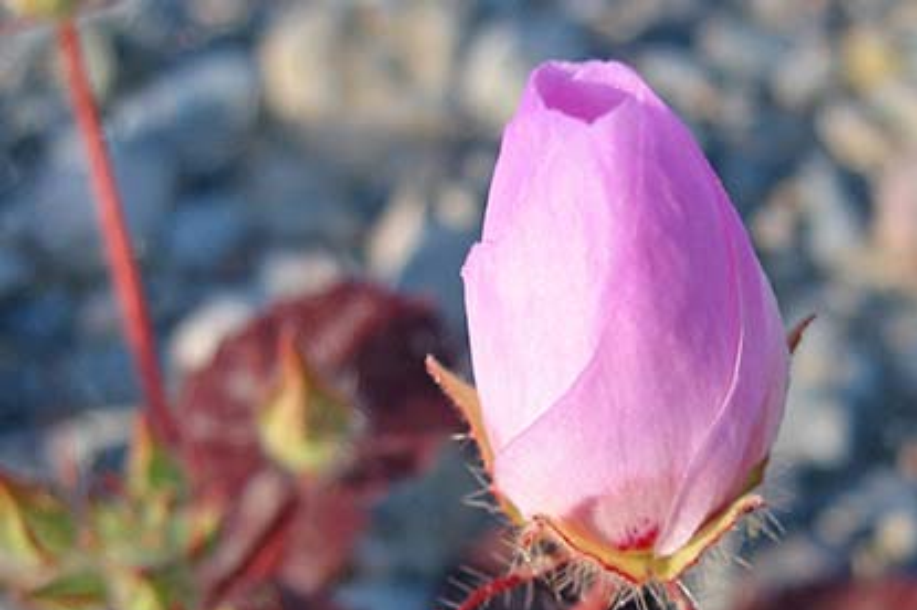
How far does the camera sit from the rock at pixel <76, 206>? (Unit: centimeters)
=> 22.1 cm
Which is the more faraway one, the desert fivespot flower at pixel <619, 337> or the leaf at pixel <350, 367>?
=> the leaf
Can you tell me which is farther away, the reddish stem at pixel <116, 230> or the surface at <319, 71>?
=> the surface at <319, 71>
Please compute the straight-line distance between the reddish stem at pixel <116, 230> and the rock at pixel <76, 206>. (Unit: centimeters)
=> 6.0 cm
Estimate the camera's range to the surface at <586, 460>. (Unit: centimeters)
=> 11.8 cm
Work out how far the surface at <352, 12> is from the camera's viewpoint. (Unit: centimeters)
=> 24.6 cm
